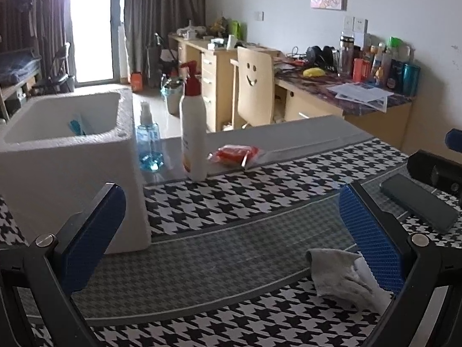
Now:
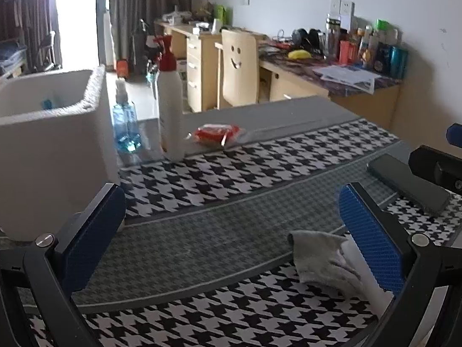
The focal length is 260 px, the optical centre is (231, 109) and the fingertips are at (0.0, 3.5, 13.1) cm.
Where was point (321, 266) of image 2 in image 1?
[336, 281]
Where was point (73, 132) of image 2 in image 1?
[108, 158]
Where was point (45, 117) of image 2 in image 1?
[79, 143]
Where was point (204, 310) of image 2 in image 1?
[228, 321]
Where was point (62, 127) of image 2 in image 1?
[96, 153]
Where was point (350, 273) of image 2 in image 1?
[363, 287]
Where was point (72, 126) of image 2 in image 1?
[106, 152]
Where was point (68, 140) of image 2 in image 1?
[103, 165]
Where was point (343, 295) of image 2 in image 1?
[356, 308]
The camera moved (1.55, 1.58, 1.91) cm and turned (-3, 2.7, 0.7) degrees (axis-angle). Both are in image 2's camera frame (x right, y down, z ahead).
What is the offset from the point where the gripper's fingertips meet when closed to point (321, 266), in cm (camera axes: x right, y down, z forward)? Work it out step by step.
Match in image 1: (336, 281)
Lens distortion: too large to triangulate
Depth by eye: about 21.0 cm
Right of the camera: about 8.8 cm
Down from the camera: about 15.4 cm
Offset = (right, down, depth) - fingertips = (8.8, 15.4, 21.0) - (0.0, 3.5, 13.1) = (8.8, 11.9, 7.9) cm
Between the fingers? no
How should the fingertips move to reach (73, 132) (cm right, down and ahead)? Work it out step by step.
Match in image 1: (108, 158)
Lens distortion: too large to triangulate
Depth by eye: about 20.0 cm
Right of the camera: about -14.1 cm
Down from the camera: about 2.0 cm
Offset = (right, down, depth) - fingertips = (-14.1, 2.0, 20.0) - (0.0, 3.5, 13.1) = (-14.1, -1.5, 6.9) cm
Between the fingers? no
